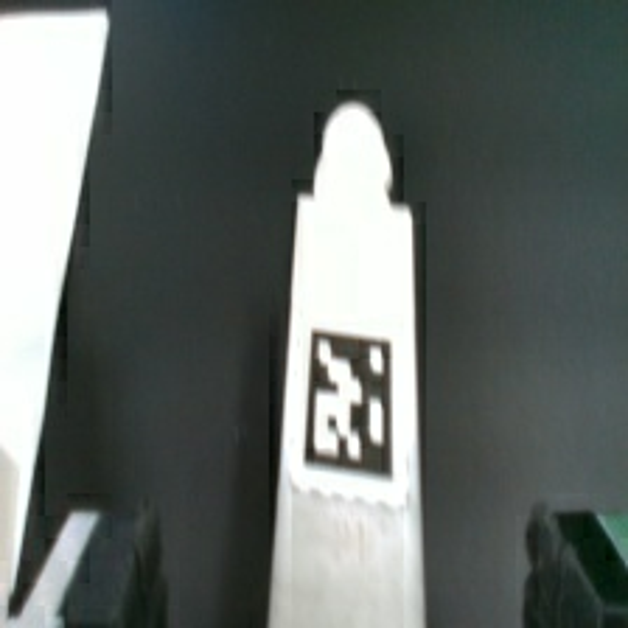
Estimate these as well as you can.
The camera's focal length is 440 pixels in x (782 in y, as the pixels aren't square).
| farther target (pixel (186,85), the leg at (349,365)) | pixel (186,85) |
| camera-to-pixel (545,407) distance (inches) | 5.2 |
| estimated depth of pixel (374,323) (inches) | 4.2 |
